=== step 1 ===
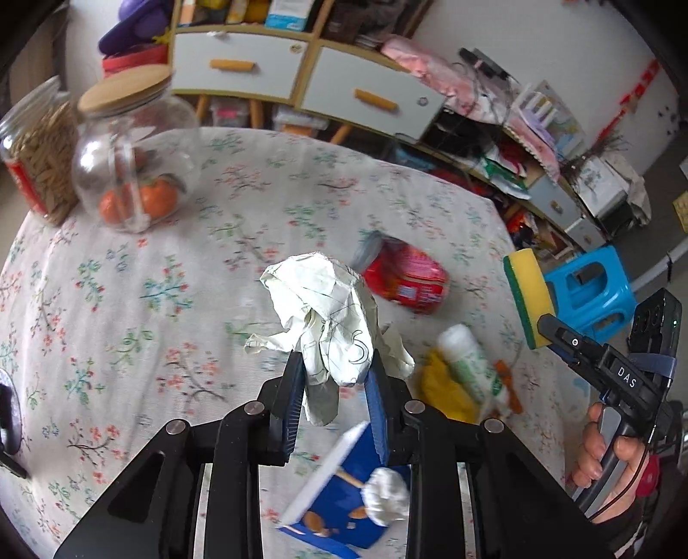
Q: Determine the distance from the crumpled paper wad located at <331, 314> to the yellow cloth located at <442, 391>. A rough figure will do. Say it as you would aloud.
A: fourteen centimetres
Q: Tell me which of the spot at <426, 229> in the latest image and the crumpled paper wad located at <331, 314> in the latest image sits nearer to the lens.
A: the crumpled paper wad located at <331, 314> in the latest image
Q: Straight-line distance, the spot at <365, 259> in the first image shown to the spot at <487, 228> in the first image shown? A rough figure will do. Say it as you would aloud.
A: twenty-nine centimetres
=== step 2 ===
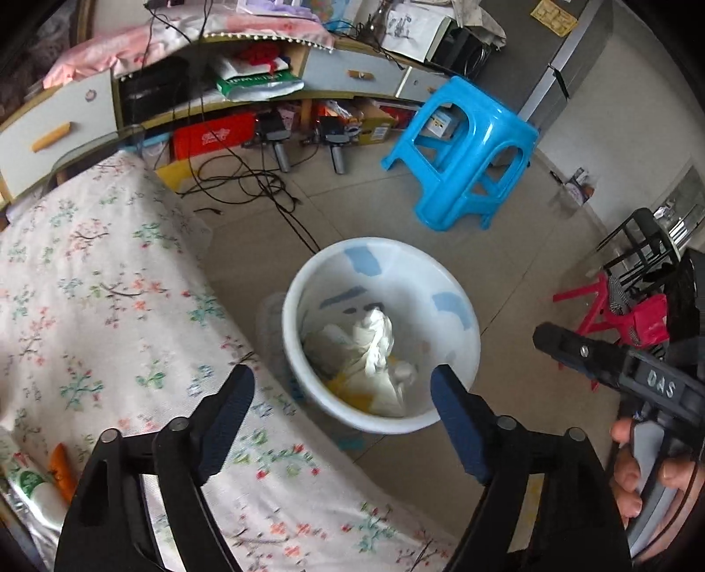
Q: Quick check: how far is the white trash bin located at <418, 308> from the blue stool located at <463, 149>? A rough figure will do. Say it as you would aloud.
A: sixty centimetres
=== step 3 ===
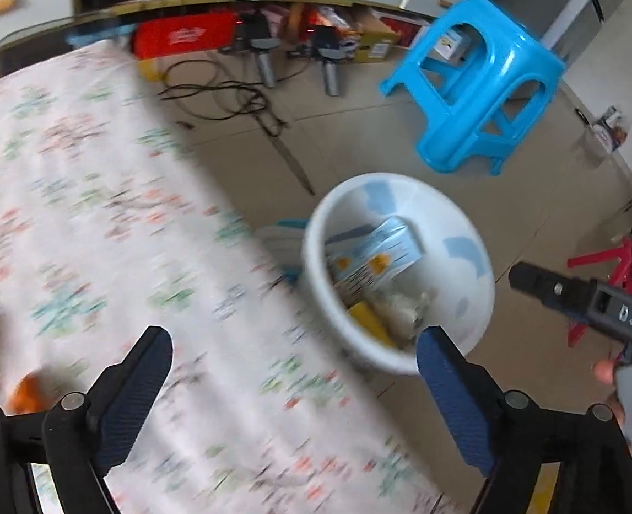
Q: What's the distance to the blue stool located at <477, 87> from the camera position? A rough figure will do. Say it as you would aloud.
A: seventy centimetres
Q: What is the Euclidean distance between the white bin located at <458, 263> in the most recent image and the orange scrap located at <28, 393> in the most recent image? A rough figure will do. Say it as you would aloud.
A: thirty-eight centimetres
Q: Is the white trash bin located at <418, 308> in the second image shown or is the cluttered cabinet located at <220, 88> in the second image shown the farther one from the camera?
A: the cluttered cabinet
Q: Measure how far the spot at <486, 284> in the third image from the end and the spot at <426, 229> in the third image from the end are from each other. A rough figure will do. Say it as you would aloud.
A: eleven centimetres
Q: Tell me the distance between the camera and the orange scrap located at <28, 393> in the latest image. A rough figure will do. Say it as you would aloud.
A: twelve centimetres
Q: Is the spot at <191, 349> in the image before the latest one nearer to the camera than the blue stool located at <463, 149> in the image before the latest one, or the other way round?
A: the spot at <191, 349> in the image before the latest one
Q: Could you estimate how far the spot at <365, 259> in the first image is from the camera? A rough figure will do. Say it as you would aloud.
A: twenty-two centimetres
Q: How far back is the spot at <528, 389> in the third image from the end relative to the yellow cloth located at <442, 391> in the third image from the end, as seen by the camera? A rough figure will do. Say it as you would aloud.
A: seven centimetres
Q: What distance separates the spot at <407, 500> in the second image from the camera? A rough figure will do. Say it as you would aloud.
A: forty-one centimetres
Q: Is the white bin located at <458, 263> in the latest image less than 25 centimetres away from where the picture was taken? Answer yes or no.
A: no
